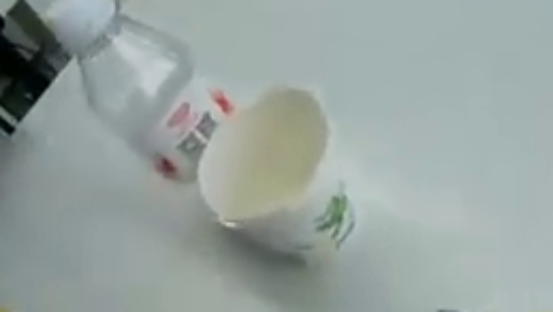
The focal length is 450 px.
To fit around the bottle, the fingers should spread 5.4 cm.
